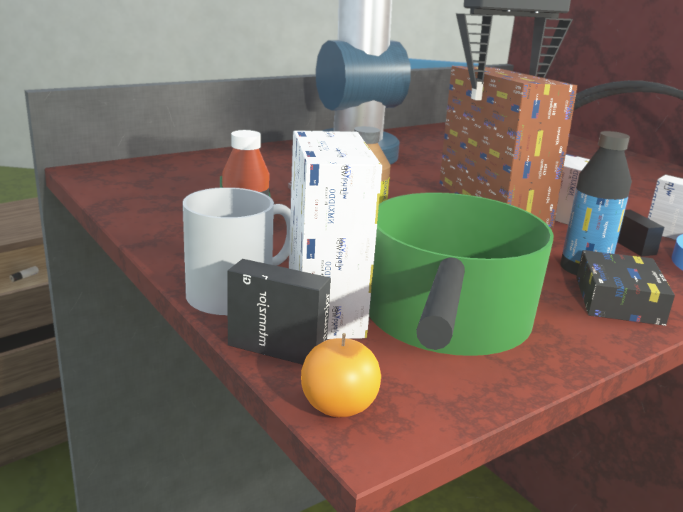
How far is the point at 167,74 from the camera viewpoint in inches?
142.55

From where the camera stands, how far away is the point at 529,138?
0.734 metres

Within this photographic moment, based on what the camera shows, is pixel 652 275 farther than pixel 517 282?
Yes

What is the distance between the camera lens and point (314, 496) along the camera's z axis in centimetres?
167.1

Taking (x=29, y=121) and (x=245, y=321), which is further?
(x=29, y=121)

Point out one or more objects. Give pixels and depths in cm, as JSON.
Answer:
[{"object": "box", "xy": [508, 139], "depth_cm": 74.8}]

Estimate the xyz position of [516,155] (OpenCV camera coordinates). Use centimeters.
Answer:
(18.8, -10.8, 73.7)

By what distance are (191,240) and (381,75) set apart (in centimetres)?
55.4

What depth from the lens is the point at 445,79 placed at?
141.5 centimetres

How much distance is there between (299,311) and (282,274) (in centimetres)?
3.5

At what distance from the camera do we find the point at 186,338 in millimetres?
653

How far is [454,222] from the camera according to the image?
735 millimetres

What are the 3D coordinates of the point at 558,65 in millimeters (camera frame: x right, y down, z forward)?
(449, -396, 1423)

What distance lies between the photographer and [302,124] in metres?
1.253

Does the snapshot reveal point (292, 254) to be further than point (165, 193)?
No

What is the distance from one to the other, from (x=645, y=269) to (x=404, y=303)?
0.942 ft

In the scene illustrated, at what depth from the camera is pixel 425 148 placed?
1.250m

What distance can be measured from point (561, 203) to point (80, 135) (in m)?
0.705
